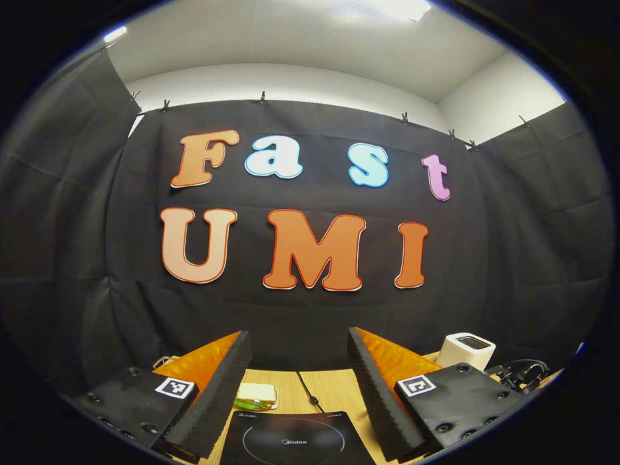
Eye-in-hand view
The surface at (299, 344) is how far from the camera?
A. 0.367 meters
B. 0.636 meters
B
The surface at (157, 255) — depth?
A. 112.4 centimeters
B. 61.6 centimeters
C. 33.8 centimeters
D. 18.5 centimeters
B
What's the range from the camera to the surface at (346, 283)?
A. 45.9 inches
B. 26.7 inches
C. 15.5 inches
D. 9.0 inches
B
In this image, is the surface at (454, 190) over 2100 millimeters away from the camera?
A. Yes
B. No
B
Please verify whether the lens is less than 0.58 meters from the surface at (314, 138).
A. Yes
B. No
B
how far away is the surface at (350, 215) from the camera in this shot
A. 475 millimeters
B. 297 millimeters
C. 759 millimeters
C
